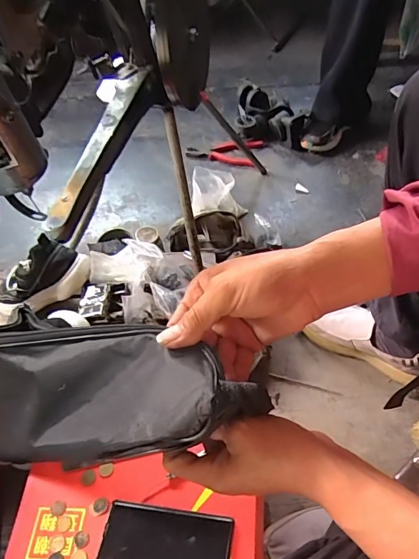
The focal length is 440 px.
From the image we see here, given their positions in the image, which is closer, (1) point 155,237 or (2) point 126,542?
(2) point 126,542

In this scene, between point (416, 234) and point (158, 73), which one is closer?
point (416, 234)

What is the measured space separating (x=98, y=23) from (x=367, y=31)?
66.0 centimetres

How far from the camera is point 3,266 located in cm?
98.6

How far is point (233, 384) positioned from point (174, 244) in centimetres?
65.8

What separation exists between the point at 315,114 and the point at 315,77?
24.0 cm

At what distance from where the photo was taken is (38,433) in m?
0.401

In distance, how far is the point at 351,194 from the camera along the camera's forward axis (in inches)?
39.05

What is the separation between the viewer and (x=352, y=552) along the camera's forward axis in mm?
313

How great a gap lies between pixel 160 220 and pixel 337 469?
2.699ft

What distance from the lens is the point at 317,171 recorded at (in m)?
1.069

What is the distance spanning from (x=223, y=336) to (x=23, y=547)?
43.7 cm

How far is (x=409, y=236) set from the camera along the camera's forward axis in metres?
0.316

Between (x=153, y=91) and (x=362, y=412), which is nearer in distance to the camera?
(x=153, y=91)

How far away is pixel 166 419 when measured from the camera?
12.16 inches

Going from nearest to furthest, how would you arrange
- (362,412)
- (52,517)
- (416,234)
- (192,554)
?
(416,234) < (192,554) < (52,517) < (362,412)

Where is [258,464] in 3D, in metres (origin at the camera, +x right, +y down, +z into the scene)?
(0.037, 0.138, 0.314)

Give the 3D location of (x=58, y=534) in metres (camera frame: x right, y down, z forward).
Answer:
(-0.189, 0.328, 0.562)

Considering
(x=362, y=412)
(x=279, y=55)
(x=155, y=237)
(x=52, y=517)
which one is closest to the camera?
(x=52, y=517)

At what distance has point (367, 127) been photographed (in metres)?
1.100

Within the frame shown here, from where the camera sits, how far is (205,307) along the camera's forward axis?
0.323 meters

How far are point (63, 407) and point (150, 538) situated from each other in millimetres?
267

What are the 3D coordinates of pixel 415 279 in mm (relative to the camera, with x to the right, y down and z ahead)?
(167, 1, 337)
